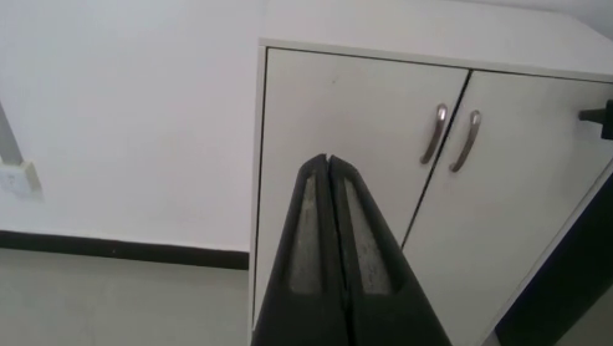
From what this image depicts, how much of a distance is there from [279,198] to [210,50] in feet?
1.22

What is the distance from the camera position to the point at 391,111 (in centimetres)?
58.3

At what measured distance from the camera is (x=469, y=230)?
0.74 metres

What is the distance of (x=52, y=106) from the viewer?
3.035 ft

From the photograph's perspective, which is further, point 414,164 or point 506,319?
point 506,319

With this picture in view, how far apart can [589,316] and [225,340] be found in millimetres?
880

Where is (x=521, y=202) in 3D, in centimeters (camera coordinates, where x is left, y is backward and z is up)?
(-36.0, -69.7, -5.0)

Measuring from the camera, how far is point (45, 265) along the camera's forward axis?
1.18 meters

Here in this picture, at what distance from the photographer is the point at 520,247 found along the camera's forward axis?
0.77m

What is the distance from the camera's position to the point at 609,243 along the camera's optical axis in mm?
823

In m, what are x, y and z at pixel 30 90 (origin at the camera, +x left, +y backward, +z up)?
(0.618, -0.902, 0.185)

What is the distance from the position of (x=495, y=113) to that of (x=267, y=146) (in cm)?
32.9

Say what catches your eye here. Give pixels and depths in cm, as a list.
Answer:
- cabinet (372, 144): 61.9 cm

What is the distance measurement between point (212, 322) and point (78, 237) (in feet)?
1.54

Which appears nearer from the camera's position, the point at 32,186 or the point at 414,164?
the point at 414,164

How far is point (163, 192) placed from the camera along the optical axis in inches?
42.31

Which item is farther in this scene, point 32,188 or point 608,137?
point 32,188

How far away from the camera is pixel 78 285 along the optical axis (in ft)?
3.75
